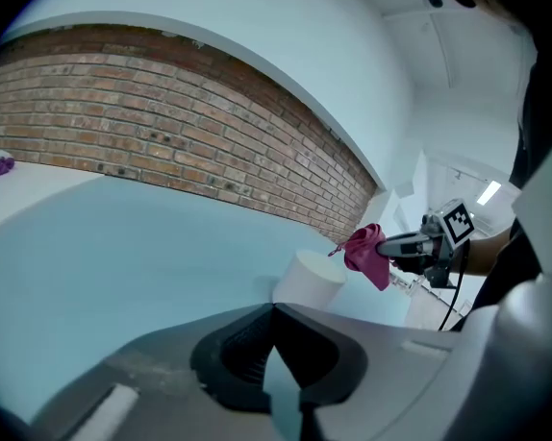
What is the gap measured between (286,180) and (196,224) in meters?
0.587

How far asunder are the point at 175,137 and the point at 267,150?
422 mm

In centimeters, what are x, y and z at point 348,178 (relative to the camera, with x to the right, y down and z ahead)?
(57.0, -33.5, 107.1)

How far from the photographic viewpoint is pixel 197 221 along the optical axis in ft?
1.161

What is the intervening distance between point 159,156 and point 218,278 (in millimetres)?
585

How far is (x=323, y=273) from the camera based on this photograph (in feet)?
0.565

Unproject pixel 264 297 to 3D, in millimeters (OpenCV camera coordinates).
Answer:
(-16, 115, 200)

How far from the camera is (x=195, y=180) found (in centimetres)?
57.9

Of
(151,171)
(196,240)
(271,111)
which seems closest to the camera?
(196,240)

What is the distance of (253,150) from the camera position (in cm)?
65.7

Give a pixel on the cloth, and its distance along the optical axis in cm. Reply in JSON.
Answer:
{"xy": [367, 254], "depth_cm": 26.0}

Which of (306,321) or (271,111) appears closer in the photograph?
(306,321)

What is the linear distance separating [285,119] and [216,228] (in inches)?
25.53

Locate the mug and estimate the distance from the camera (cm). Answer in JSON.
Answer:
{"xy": [310, 281], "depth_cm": 16.8}

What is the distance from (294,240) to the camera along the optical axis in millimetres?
526

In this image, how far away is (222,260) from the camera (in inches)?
9.59

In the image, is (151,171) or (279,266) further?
(151,171)

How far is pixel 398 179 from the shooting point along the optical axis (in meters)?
1.165

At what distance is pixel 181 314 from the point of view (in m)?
0.117
